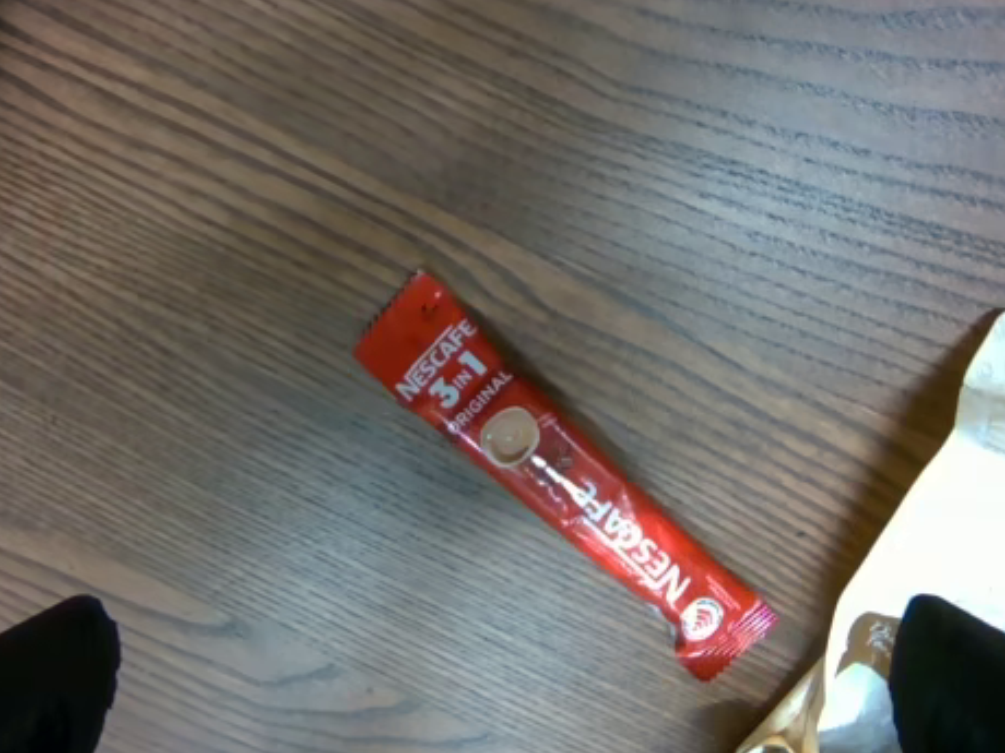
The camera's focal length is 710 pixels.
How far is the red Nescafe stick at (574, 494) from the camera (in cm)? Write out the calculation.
Actual size: about 15.6 cm
Edge pixels: (385, 307), (737, 656)
Apparent size = sqrt((737 - 385)^2 + (656 - 307)^2) = 496 px
Depth = focal length * actual size / apparent size = 710 * 15.6 / 496 = 22.3 cm
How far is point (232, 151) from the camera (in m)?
0.206
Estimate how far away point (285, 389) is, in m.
0.225
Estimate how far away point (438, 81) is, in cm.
19.6
